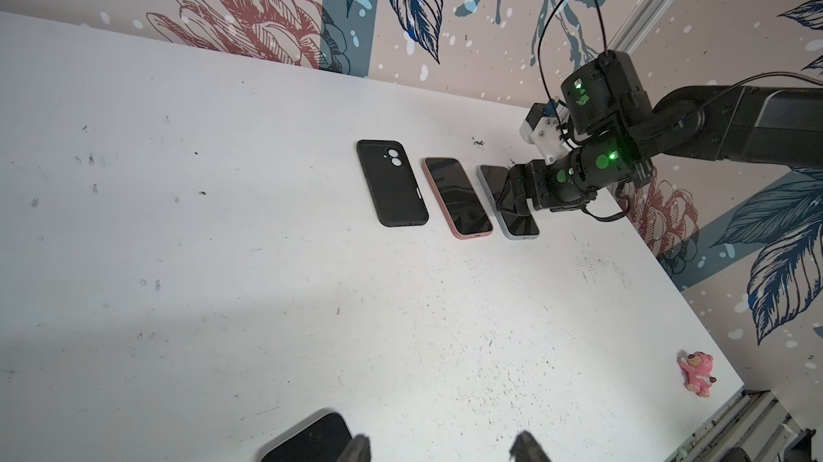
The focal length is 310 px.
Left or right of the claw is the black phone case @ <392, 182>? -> Left
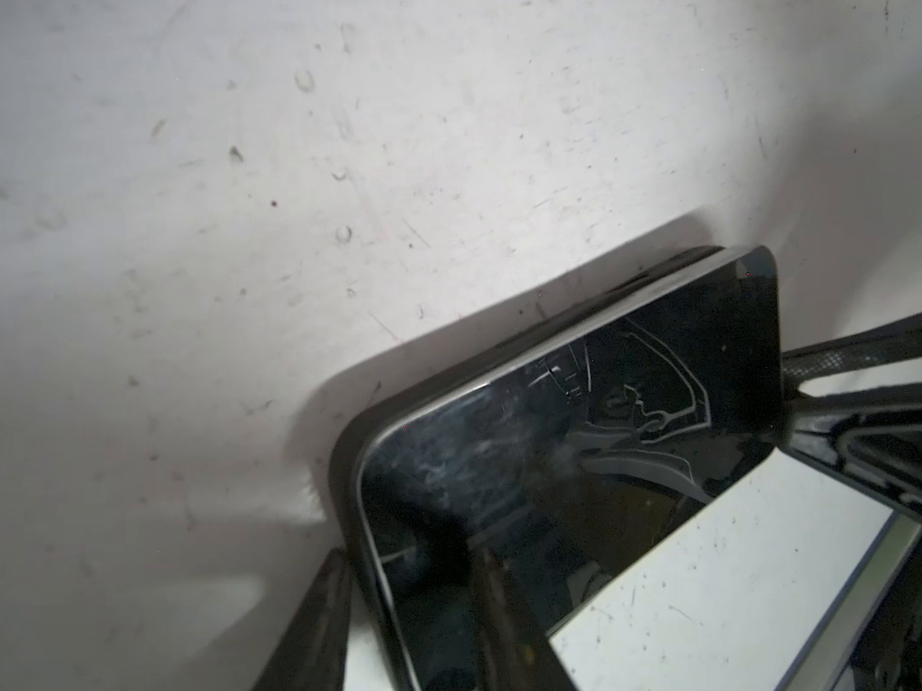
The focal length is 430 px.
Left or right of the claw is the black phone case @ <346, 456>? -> Left
